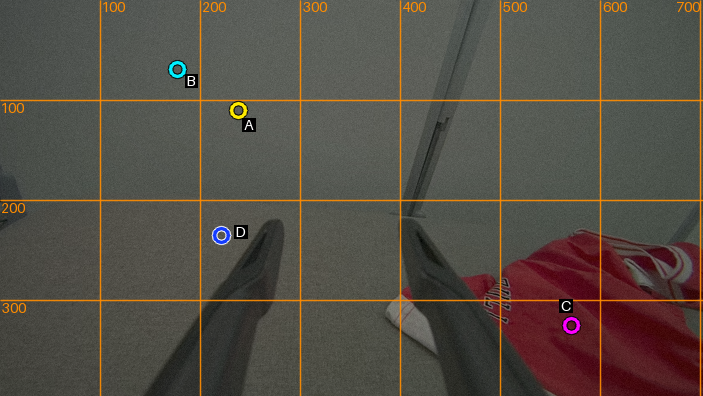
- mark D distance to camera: 33.9 centimeters.
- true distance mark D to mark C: 36.7 centimeters.
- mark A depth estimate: 64.2 centimeters.
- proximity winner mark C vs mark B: Mark C.
